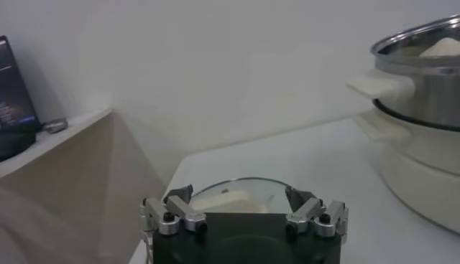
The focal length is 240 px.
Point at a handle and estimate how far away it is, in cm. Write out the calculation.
Pixel: (377, 85)
Endpoints: (347, 82), (414, 85)
Span in the image = √((414 - 347)² + (85 - 82)²) = 67 px
Real span ≈ 7.6 cm
Depth = focal length · real span / span in the image = 240 · 7.6 / 67 = 27.2 cm
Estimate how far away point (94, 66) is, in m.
0.666
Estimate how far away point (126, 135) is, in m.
0.744
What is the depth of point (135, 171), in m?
0.795
